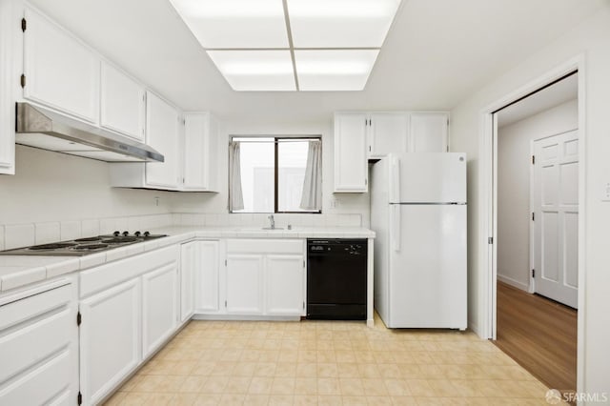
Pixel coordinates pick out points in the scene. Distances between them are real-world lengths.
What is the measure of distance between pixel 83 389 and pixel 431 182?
2887 mm

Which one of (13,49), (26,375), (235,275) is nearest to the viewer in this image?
(26,375)

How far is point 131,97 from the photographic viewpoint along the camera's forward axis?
225 centimetres

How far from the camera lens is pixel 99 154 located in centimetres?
210

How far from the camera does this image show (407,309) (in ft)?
8.50

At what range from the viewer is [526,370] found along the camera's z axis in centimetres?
204

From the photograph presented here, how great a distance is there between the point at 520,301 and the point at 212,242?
12.5 feet

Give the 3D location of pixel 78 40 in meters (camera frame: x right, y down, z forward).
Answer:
(-1.45, -1.04, 1.75)

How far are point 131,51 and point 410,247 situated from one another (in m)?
2.76

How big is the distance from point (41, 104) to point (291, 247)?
6.93 ft

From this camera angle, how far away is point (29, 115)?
1390 mm

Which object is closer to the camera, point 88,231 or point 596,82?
point 596,82

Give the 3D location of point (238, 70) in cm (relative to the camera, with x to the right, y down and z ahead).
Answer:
(-54, -109, 222)

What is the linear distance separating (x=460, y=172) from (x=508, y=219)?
231 centimetres

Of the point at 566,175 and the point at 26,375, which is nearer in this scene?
the point at 26,375

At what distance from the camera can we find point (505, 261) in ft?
13.8

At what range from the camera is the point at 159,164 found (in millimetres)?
2674

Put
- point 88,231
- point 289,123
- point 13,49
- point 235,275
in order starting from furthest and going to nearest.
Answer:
point 289,123 > point 235,275 > point 88,231 > point 13,49

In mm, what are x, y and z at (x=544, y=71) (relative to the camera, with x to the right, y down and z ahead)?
(1647, -907, 1868)

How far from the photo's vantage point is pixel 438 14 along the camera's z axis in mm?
1541

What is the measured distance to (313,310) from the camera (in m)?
2.81

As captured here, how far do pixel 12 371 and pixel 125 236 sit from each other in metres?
1.29

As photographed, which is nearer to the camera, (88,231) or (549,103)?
(88,231)
